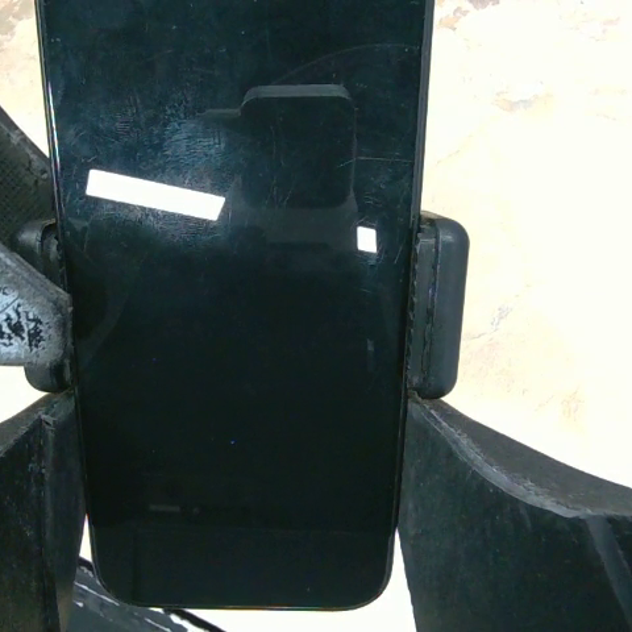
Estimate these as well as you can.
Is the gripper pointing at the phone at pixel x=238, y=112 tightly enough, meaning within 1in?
No.
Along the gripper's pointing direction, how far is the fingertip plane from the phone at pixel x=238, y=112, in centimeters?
1.4cm.
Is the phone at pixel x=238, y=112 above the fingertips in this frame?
Yes.
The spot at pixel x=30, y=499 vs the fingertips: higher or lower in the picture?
Lower.
